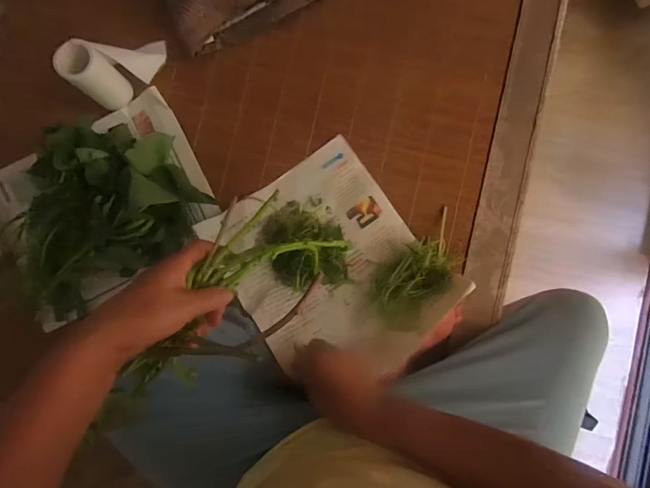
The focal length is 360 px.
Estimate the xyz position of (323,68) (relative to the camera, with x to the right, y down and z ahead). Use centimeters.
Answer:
(-0.3, -28.5, 59.9)

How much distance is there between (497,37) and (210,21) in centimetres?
45.9

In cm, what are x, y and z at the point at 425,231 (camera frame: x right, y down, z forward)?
(15.2, -1.8, 55.3)

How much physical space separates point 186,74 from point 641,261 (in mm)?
1232

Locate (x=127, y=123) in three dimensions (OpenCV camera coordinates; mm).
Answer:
(-329, -200, 600)

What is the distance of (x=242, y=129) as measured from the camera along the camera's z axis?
0.60m

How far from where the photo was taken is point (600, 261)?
1046 millimetres

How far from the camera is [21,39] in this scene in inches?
27.43

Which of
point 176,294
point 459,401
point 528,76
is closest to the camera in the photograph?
point 176,294

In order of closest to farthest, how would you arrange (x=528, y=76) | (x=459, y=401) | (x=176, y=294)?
(x=176, y=294), (x=459, y=401), (x=528, y=76)

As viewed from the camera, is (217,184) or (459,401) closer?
(459,401)

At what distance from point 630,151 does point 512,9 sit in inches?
27.64

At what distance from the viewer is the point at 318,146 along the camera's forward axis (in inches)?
23.09

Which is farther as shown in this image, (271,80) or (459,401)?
(271,80)

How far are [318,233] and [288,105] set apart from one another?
0.746 feet

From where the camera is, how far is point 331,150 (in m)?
0.58

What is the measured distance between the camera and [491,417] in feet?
1.56

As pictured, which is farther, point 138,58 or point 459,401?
point 138,58

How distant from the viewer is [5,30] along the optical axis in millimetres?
686

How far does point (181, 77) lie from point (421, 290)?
20.23 inches

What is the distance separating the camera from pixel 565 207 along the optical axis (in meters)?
1.07

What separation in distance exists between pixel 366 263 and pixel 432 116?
9.91 inches

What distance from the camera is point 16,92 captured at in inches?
26.47
